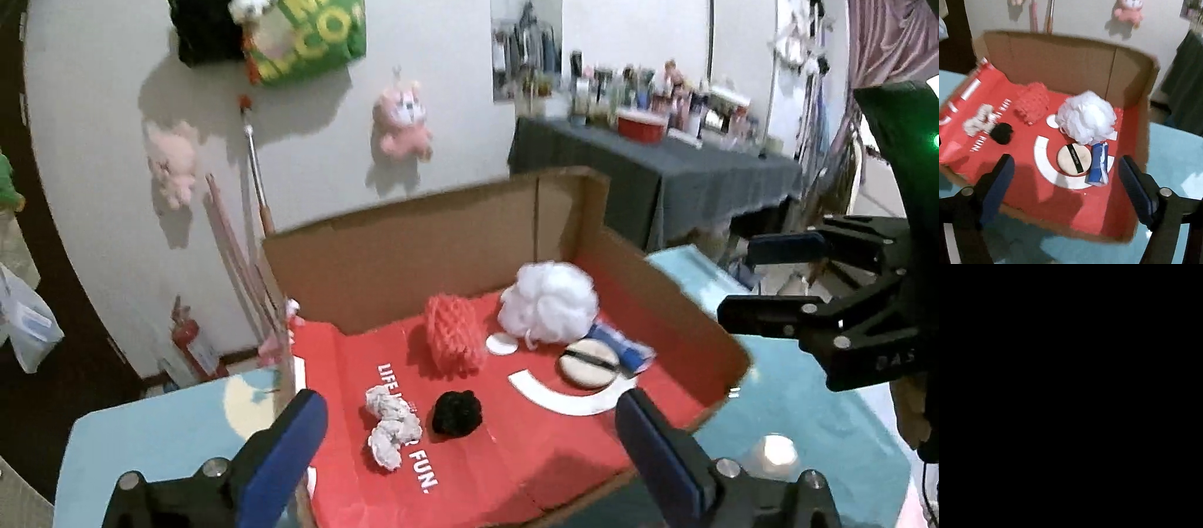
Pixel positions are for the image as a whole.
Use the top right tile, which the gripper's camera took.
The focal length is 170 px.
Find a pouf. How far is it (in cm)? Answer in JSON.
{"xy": [1086, 117], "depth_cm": 25.5}
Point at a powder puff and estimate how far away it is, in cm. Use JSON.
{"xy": [1073, 160], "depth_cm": 25.5}
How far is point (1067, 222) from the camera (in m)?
0.199
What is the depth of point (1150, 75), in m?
0.254
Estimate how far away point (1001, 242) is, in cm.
17.6
